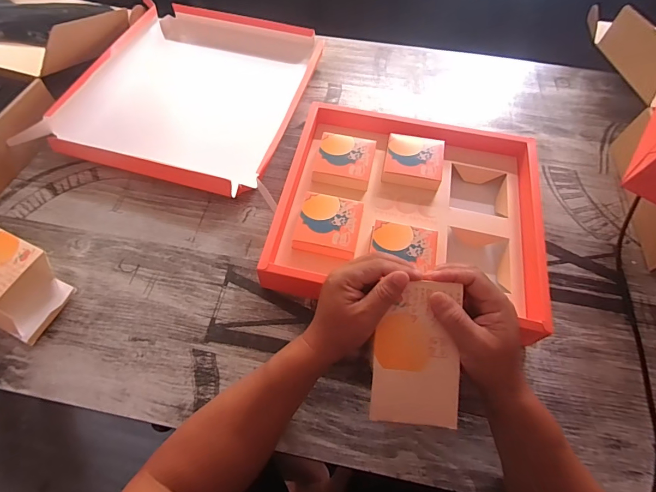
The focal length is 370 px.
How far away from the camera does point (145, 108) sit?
66.3cm

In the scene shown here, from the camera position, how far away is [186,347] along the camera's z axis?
466 mm

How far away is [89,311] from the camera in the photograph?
48.0 centimetres

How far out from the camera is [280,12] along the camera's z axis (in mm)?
1769

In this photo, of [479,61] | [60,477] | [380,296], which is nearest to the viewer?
[380,296]

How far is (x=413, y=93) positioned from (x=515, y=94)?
191 millimetres

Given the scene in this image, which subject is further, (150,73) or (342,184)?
(150,73)

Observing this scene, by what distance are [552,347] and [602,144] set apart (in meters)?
0.42

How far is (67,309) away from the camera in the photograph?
0.48 m

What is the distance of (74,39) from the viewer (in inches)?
24.17

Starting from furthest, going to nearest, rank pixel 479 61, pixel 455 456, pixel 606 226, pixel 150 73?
pixel 479 61 → pixel 150 73 → pixel 606 226 → pixel 455 456

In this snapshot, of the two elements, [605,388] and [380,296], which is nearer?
[380,296]

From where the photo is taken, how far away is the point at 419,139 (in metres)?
0.60

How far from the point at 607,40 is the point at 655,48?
16.2 centimetres

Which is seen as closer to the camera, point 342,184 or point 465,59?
point 342,184

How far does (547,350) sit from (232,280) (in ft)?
1.41

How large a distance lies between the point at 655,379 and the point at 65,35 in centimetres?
100.4

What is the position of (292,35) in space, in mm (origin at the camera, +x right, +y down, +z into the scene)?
(-76, -438, 764)

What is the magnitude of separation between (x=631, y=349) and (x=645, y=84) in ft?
1.46

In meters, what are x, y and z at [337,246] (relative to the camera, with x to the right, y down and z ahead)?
(0.012, 0.001, 0.492)

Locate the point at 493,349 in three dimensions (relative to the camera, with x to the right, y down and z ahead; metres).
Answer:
(0.152, 0.096, 0.349)

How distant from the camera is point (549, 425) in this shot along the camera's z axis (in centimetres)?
36.0

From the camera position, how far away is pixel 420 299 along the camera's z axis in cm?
37.9
